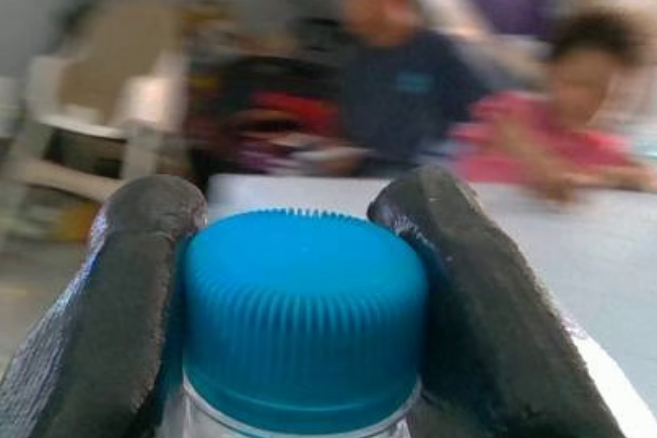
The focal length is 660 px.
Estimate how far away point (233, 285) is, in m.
0.068
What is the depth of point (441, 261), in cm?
7.5
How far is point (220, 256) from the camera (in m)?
0.073
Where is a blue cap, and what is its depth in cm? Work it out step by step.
Position in the image: (304, 302)
Edge pixels: (188, 314), (421, 333)
Apparent size = sqrt((421 - 188)^2 + (333 - 314)^2) = 234 px
Physical size: about 2.6 cm
Depth = focal length * physical size / apparent size = 660 * 2.6 / 234 = 7.3 cm
